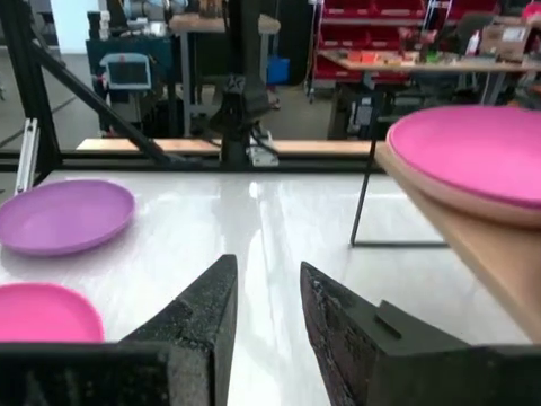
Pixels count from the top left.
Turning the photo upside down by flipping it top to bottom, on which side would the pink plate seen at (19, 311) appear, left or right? Left.
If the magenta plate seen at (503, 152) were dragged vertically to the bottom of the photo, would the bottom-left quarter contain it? No.
